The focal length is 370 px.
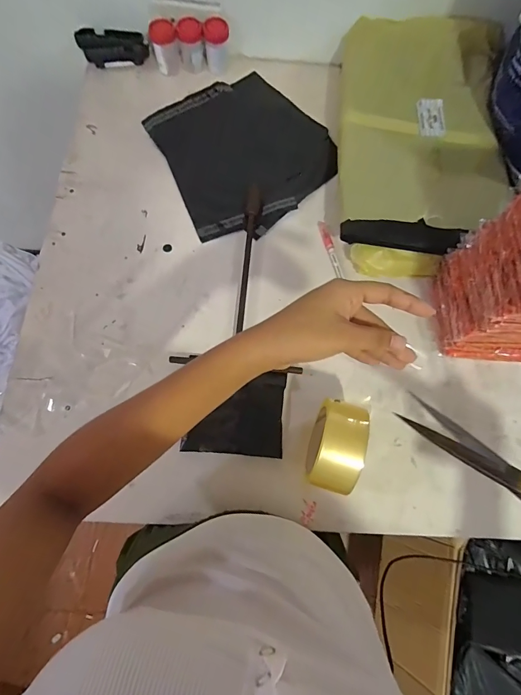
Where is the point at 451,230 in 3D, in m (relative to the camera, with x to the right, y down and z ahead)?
(0.265, -0.163, 0.508)

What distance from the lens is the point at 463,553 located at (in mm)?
823

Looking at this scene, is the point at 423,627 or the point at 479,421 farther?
the point at 423,627

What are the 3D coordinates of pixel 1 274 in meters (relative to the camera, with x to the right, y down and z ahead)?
(-0.951, -0.267, 1.343)

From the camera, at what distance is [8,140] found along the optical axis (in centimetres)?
126.5

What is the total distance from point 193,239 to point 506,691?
1.068 m

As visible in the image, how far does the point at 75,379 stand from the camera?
1.649ft

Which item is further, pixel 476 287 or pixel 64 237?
pixel 64 237

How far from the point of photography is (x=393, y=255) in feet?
1.826

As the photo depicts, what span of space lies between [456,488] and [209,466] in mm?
326

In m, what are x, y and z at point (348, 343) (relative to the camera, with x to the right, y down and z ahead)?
(0.069, -0.003, 0.284)

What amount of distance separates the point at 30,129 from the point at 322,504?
1.547 meters

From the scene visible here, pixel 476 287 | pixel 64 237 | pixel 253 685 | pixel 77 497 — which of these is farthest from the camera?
pixel 64 237

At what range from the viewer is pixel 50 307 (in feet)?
1.721

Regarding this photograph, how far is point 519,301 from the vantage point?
1.223ft

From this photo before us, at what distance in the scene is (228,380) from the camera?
0.291 metres

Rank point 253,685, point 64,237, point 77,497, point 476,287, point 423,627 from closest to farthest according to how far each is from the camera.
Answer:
point 253,685 < point 77,497 < point 476,287 < point 64,237 < point 423,627

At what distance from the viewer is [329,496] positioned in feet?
1.549

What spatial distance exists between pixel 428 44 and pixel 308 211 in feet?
1.090

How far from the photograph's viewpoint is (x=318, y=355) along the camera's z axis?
0.287m

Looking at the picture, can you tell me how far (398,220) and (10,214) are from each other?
1.483m

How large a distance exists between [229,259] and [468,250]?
1.073 feet

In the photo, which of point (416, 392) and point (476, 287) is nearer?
point (476, 287)
